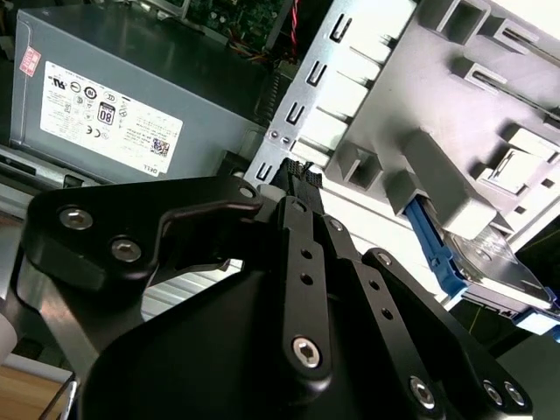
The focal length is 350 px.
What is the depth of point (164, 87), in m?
0.187
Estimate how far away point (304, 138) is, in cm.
36.5
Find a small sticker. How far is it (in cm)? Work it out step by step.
Position in the image: (30, 61)
Edge pixels: (25, 73), (35, 50)
Apparent size = √((35 − 25)² + (73 − 50)²) = 25 px
True size ≈ 1.4 cm
Depth = focal length × true size ÷ apparent size = 350 × 1.4 ÷ 25 = 19.6 cm
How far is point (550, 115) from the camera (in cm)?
31.2
